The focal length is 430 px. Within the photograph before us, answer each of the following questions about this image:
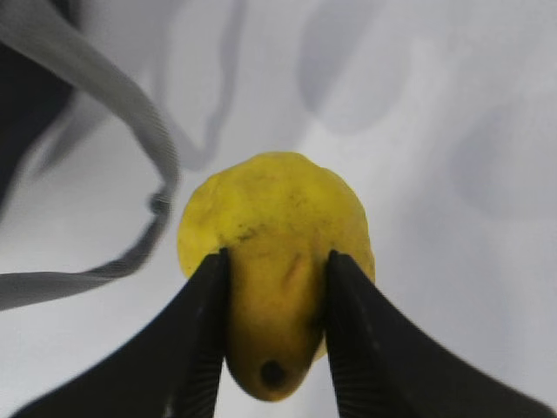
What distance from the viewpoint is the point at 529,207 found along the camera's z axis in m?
0.297

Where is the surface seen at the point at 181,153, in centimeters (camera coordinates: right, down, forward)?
(-7.2, -2.9, 30.9)

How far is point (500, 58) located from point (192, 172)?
0.230 meters

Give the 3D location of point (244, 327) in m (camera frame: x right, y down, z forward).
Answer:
(-0.009, 0.033, 0.103)

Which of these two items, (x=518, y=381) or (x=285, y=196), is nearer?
(x=285, y=196)

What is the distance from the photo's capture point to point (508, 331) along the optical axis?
0.298m

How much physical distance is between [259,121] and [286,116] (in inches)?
0.79

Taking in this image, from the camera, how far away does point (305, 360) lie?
0.346 ft

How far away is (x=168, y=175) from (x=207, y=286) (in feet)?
0.735

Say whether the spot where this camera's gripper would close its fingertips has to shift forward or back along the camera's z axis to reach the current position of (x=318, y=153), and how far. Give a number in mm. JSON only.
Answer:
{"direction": "forward", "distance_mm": 188}

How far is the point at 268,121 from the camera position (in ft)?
1.023

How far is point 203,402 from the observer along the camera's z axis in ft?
0.269

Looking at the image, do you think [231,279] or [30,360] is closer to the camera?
[231,279]

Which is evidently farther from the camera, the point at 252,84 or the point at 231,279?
the point at 252,84

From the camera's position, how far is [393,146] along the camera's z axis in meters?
0.304

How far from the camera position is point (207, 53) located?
1.033 feet

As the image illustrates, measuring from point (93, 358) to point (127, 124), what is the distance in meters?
0.170

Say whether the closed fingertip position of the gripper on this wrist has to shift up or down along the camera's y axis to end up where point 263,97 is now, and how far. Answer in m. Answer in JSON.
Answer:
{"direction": "up", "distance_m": 0.095}

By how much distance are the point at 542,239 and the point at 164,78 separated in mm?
291

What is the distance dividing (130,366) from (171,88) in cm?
27.4

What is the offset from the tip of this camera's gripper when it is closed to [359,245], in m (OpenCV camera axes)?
(0.026, -0.009, 0.012)

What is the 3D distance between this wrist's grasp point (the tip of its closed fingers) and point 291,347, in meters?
0.022

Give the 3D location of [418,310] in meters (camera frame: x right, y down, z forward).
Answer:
(0.096, 0.082, 0.299)

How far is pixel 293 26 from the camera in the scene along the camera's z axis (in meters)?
0.309

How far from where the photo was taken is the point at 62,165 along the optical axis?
1.020 feet
